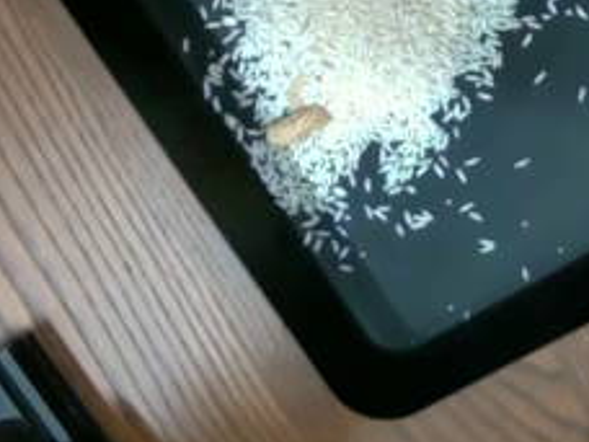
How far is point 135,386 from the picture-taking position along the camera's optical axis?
407 mm

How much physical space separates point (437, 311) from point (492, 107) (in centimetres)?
9.2

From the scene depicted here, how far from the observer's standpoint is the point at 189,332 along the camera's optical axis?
39.2 centimetres

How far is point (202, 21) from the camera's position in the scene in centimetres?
34.5

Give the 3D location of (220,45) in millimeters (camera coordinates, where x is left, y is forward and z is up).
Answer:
(28, 346, 71)

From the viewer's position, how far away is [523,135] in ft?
1.07

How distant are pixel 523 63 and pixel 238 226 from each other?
0.452ft

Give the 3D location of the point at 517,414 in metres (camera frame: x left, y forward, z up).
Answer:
(-0.099, 0.367, -0.086)

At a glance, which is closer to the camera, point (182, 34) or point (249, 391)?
point (182, 34)

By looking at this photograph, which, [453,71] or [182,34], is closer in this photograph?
[453,71]

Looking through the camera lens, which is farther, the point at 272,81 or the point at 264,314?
the point at 264,314

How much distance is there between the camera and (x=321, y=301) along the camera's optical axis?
1.215 feet

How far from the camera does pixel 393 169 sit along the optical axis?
0.34 meters

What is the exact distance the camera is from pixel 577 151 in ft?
1.06

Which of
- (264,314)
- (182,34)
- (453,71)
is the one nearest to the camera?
(453,71)

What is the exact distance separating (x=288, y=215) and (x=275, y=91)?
0.05 m

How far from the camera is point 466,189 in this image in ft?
1.11

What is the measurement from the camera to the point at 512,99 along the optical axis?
32.4 centimetres

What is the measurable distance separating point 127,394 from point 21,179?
0.352 feet

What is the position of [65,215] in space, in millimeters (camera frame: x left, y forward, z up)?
(96, 388, 3)

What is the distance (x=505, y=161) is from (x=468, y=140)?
0.056ft

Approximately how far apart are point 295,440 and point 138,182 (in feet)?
0.45

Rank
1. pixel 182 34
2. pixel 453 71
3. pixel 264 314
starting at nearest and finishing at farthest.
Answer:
pixel 453 71, pixel 182 34, pixel 264 314
